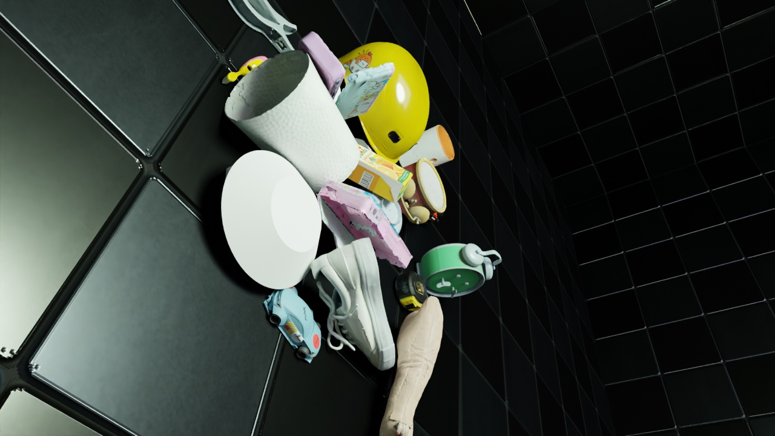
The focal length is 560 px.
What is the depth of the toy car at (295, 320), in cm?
70.4
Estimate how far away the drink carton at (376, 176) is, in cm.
96.5
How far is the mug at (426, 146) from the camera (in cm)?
124.2
